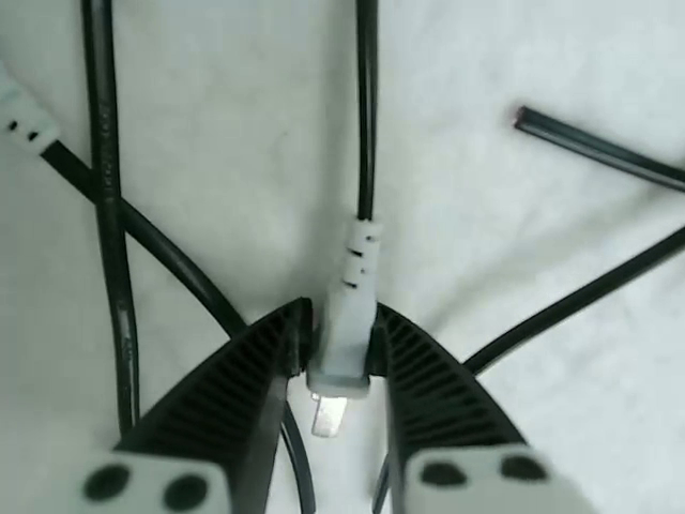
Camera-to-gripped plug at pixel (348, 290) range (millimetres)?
I'd say 112 mm.
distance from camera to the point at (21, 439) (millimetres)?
I'd estimate 139 mm.
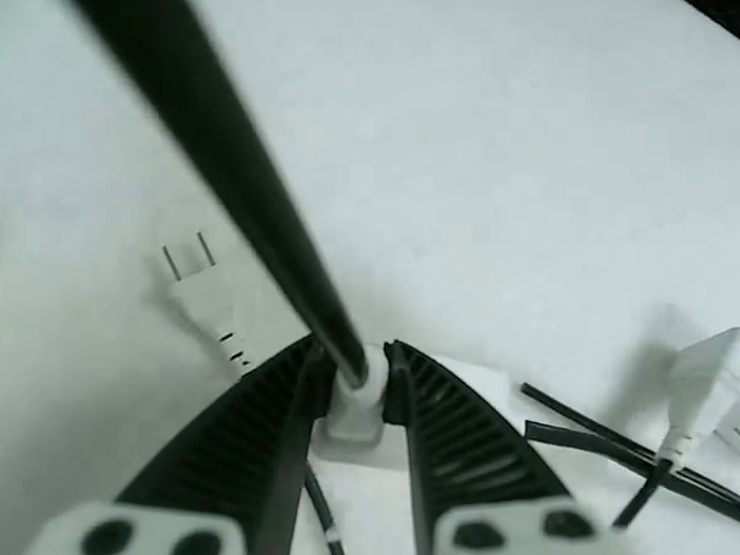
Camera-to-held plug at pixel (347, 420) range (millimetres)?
I'd say 124 mm.
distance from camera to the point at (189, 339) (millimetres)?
I'd estimate 192 mm.
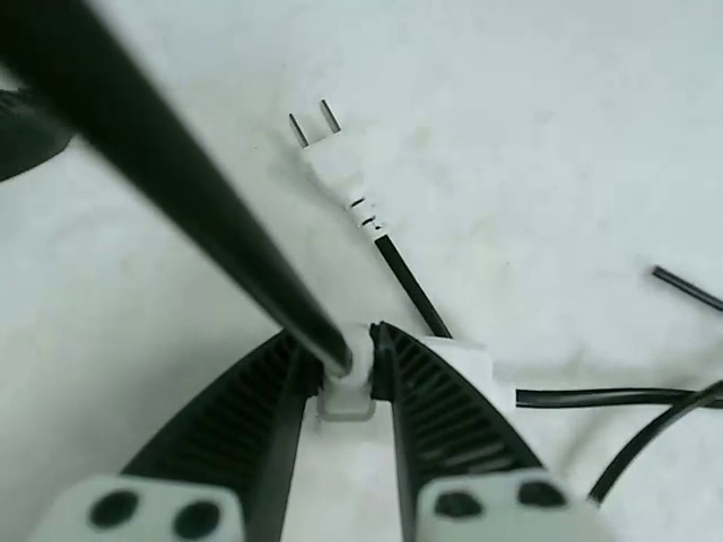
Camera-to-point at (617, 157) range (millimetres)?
I'd say 191 mm.
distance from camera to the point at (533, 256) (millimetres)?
I'd estimate 176 mm.
